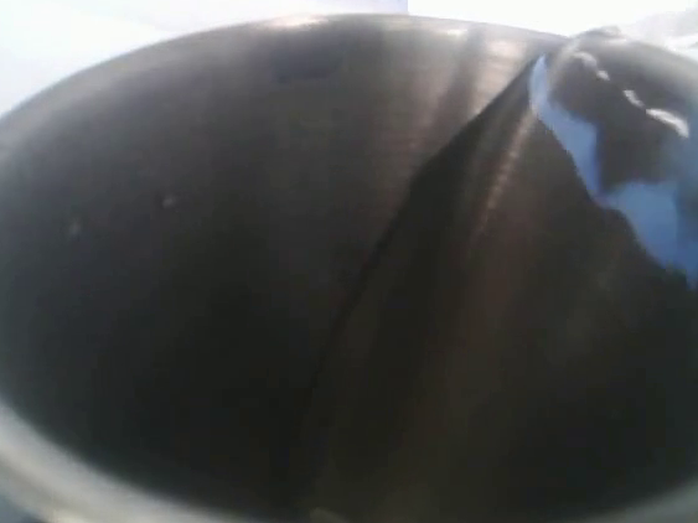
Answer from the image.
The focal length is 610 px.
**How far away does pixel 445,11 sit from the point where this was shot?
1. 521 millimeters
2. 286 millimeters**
1

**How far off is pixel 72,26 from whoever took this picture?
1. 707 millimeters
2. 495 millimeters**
2

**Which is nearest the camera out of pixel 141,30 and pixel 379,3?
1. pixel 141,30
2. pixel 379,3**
1

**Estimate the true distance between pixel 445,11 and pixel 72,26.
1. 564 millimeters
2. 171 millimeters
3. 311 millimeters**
3

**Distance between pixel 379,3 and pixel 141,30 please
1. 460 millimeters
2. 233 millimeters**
2

